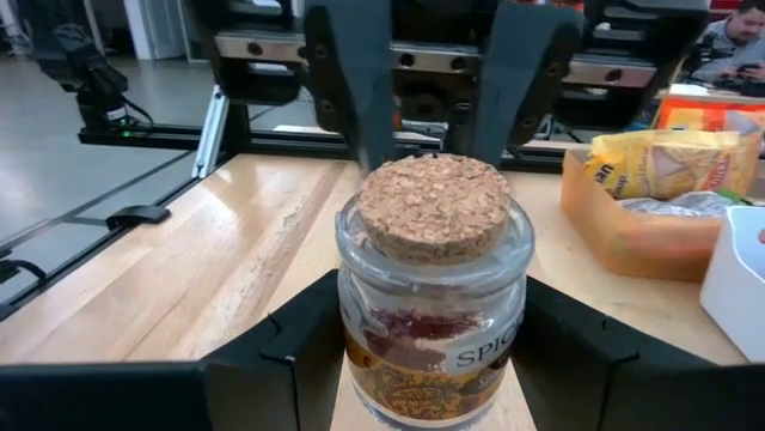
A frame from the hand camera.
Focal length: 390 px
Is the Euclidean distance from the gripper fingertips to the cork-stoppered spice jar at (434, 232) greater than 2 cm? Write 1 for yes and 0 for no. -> 1
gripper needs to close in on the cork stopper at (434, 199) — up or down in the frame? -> up
